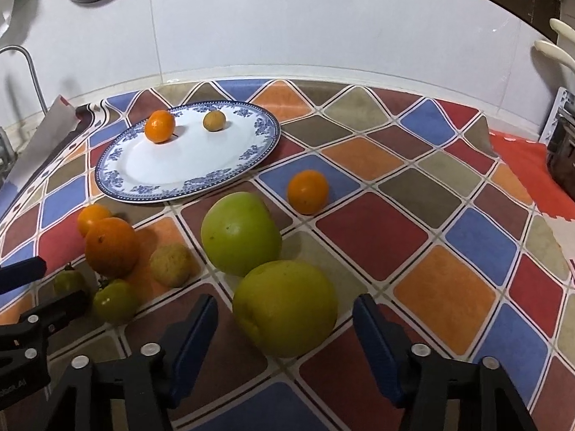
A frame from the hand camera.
### Is the breadth of the orange fruit at (308,187) smaller than 70 mm?
yes

### Give the 3D distance separating the tiny orange at (160,126) and the patterned cloth at (428,223). Use mm.
Just about 297 mm.

### Tell me which of the patterned cloth at (428,223) and the large yellow-green fruit at (285,303) sits nearer to the lens.
The large yellow-green fruit is nearer the lens.

